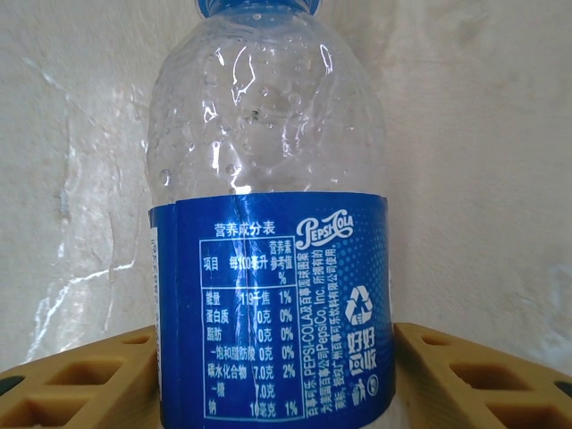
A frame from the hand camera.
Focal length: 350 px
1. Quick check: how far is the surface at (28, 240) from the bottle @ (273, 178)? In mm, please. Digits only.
114
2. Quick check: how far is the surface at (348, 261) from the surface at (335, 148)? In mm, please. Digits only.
23
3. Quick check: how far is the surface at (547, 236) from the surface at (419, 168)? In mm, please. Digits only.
63
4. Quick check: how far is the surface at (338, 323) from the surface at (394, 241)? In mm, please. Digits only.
89
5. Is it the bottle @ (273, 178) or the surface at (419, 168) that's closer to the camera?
bottle @ (273, 178)
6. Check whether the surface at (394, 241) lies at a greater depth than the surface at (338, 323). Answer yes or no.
yes
